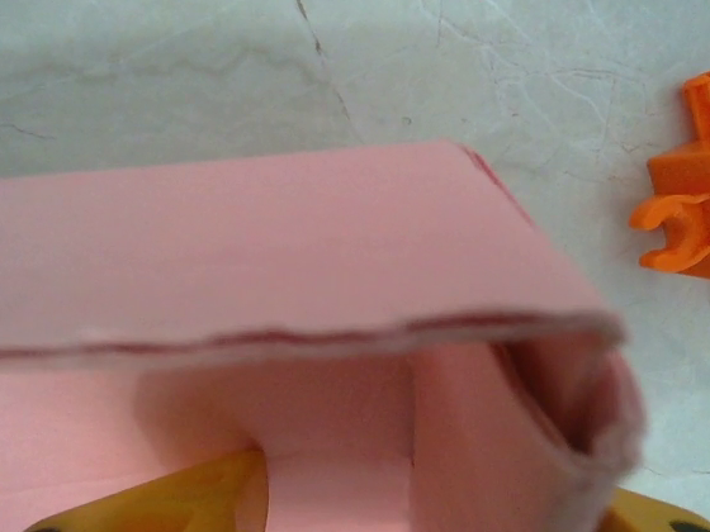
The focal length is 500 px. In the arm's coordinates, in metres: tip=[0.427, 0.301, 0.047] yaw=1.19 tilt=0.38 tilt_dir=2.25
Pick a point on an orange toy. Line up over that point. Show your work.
Orange toy: at (706, 198)
Spot straight below the gripper: (336, 417)
Offset right in the picture ≈ 0.082 m
Offset up in the picture ≈ 0.051 m
Picture right, in the arm's axes = (cos(yaw), sin(yaw)) = (cos(1.19), sin(1.19)) = (0.372, 0.928)
Picture up, in the arm's axes = (-sin(yaw), cos(yaw)) = (-0.928, 0.372)
Move = offset right × picture right + offset up × picture up = 0.082 × (0.372, 0.928) + 0.051 × (-0.928, 0.372) = (-0.017, 0.095) m
New position = tip + move = (0.427, 0.301) + (-0.017, 0.095) = (0.410, 0.396) m
Distance to move = √((-0.017)² + 0.095²) = 0.097 m
Lined up before the move (within 0.02 m)? 0.097 ≥ 0.02, so no
